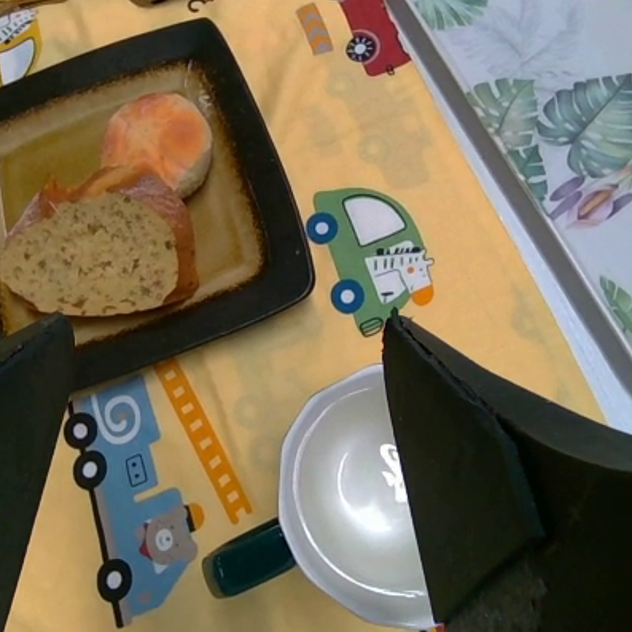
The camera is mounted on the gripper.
Question: Edge to edge, how wide is the bread slice seen at (102, 247), in cm?
Answer: ~7.2 centimetres

Question: How long is the bread slice seen at (102, 247), in cm?
Answer: ~10.5 centimetres

Question: Which object has the greater depth, the mug seen at (343, 526) or the black plate seen at (195, 43)?
Answer: The black plate

Question: What's the length of the vector from the black plate seen at (195, 43) to the bread slice seen at (102, 247), in cm?
Answer: ~14.5 centimetres

